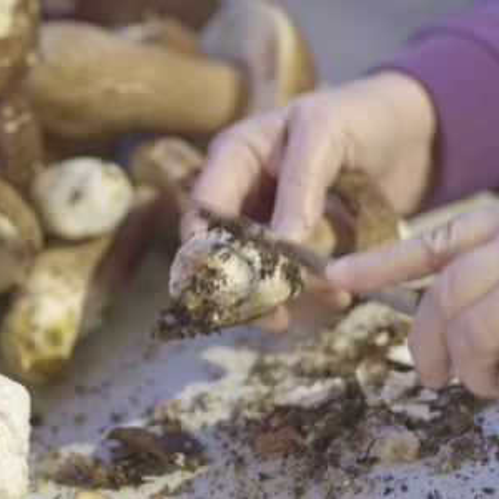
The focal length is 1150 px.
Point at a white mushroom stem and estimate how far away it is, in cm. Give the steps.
Location: (127, 85)
Edge pixels: (29, 74), (243, 100)
Span in the image = √((243 - 29)² + (100 - 74)²) = 216 px
True span ≈ 10.8 cm
Distance = focal length · true span / span in the image = 1150 · 10.8 / 216 = 57.5 cm
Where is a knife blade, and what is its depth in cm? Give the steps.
Location: (298, 253)
Edge pixels: (180, 197), (416, 308)
Span in the image = √((416 - 180)² + (308 - 197)²) = 261 px
True span ≈ 9.1 cm
Distance = focal length · true span / span in the image = 1150 · 9.1 / 261 = 40.1 cm
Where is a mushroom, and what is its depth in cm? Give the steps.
Location: (256, 266)
Edge pixels: (155, 326), (386, 200)
Span in the image = √((386 - 155)² + (326 - 200)²) = 263 px
True span ≈ 9.1 cm
Distance = focal length · true span / span in the image = 1150 · 9.1 / 263 = 39.8 cm
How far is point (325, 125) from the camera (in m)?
0.477
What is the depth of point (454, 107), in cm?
55.8
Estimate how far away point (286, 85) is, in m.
0.582
